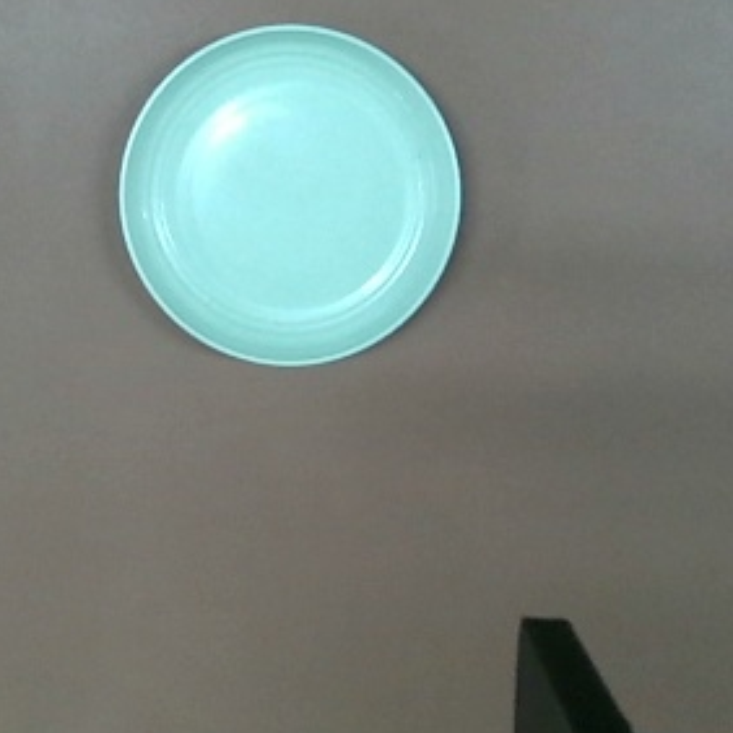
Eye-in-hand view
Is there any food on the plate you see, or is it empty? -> It's empty.
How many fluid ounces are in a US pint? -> There are 16 US fluid ounces in a US pint.
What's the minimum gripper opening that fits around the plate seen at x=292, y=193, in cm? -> 19.9
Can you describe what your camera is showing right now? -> I'm looking at a plain grey-brown surface with a round, pale turquoise plate towards the upper left. A dark, tapered piece, probably part of my gripper, pokes in at the bottom right. The rest of the surface looks clear.
